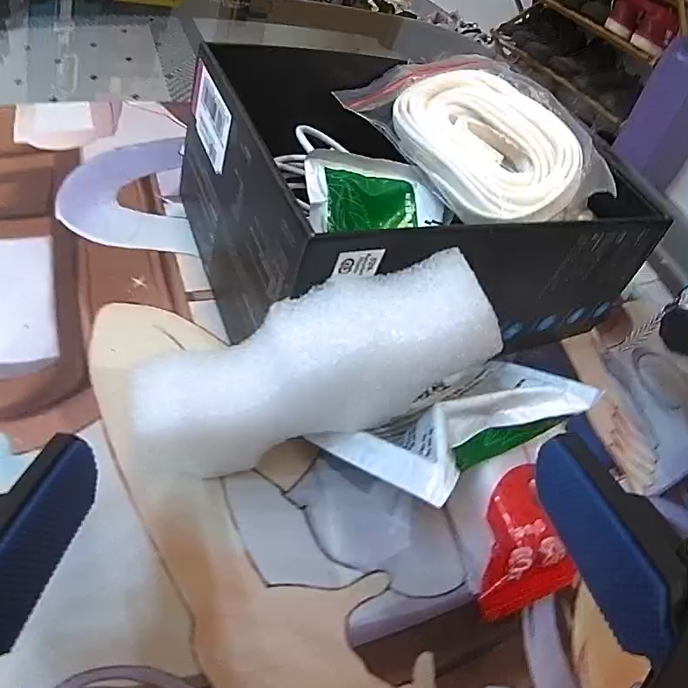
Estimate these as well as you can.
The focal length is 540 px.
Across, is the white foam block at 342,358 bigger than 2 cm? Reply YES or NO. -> YES
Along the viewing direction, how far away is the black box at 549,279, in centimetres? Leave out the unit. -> 17.9
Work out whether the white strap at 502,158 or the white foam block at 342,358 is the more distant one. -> white strap
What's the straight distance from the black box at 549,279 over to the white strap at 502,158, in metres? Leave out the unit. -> 0.047
